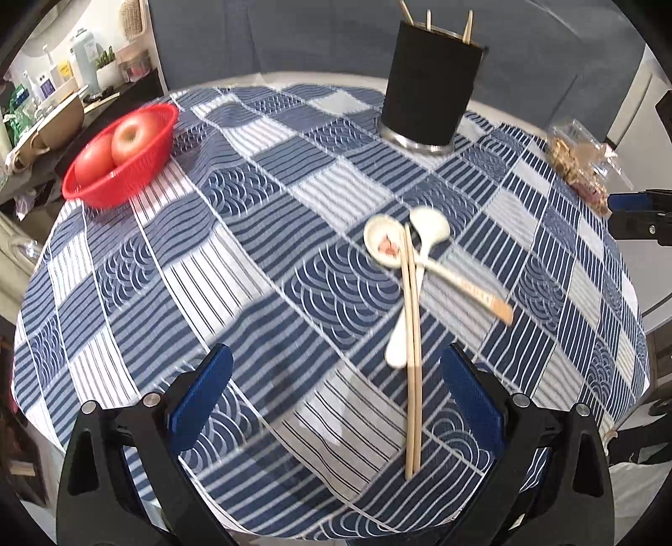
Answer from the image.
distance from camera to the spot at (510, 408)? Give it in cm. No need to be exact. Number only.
6
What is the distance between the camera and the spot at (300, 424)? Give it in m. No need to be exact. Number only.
0.15
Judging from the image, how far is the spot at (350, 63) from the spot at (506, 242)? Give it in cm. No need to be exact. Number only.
44
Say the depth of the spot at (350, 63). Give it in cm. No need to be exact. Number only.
39
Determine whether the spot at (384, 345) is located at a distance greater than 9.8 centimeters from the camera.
yes
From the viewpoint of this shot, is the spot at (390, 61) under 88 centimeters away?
yes
